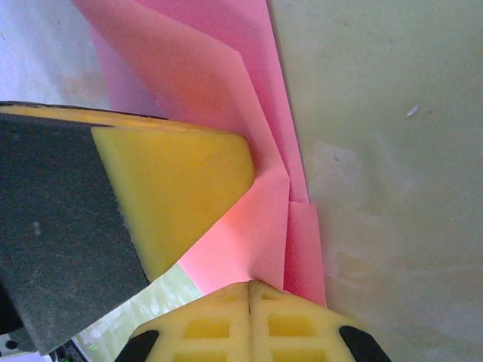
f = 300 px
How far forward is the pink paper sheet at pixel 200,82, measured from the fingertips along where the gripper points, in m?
Roughly 0.028 m.
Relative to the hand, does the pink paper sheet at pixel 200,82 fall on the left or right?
I'm going with left.
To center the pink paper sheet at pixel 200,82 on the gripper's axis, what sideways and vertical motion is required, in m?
Shift 0.015 m to the left and 0.062 m up.
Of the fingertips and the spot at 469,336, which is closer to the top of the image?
The fingertips are closer to the top edge than the spot at 469,336.
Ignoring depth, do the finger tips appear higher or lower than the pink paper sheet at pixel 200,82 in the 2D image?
The finger tips are lower in the 2D image.
